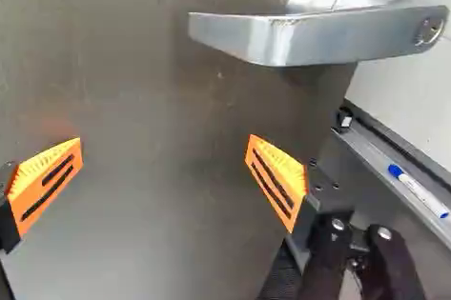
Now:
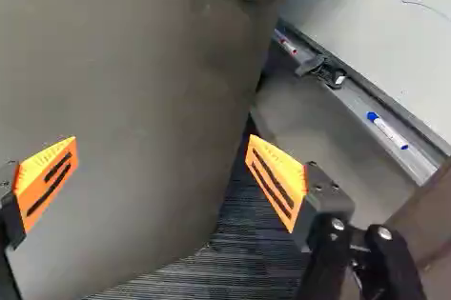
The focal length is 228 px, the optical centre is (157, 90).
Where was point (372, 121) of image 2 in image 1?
[396, 177]
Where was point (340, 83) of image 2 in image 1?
[348, 125]
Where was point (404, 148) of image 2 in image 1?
[444, 216]
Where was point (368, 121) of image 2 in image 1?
[390, 176]
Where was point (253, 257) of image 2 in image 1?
out of view
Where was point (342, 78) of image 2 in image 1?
[349, 119]
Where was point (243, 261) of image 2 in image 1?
out of view
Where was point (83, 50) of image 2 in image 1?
out of view
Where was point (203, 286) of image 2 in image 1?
out of view
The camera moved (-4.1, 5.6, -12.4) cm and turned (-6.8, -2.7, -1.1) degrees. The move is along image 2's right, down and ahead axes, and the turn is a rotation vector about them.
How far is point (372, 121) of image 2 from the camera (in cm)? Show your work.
In image 1: (396, 177)
Lens distortion: too large to triangulate
Estimated depth: about 56.7 cm
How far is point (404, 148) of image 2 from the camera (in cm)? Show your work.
In image 1: (444, 216)
Lens distortion: too large to triangulate
Estimated depth: about 49.1 cm
